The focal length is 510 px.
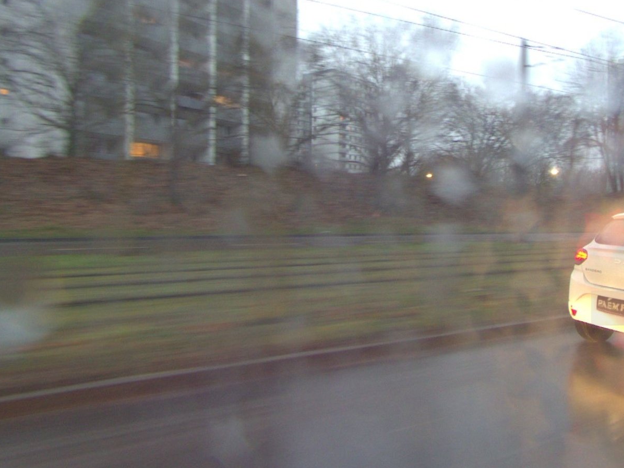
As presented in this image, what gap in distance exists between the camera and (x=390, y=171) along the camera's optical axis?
37.1 metres

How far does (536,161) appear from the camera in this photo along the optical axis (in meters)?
37.3

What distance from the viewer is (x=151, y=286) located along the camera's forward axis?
8.23 metres

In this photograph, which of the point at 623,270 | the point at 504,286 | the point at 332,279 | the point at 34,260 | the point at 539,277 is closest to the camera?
the point at 623,270

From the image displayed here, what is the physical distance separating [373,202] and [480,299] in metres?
24.7

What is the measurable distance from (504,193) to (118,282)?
34.9 m

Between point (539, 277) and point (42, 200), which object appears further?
point (42, 200)

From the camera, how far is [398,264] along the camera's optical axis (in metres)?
11.2

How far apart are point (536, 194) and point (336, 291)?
36.0 m

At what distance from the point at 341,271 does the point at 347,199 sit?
67.9 feet

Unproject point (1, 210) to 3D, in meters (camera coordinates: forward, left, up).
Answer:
(21.71, 12.58, 0.95)

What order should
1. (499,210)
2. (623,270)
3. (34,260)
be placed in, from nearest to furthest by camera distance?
(623,270), (34,260), (499,210)

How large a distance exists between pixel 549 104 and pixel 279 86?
35.5 meters

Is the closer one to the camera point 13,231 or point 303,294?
point 303,294

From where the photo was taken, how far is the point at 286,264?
1149 cm

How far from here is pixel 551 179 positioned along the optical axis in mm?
45367

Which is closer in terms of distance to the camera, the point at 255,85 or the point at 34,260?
the point at 255,85

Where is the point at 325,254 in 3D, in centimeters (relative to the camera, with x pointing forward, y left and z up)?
(1340, -36, -52)

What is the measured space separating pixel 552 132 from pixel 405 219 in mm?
15072

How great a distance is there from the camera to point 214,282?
8.69m

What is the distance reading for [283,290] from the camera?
7853mm

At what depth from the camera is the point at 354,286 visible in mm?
8314

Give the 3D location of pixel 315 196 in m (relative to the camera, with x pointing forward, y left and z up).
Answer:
(29.88, -0.24, 2.11)
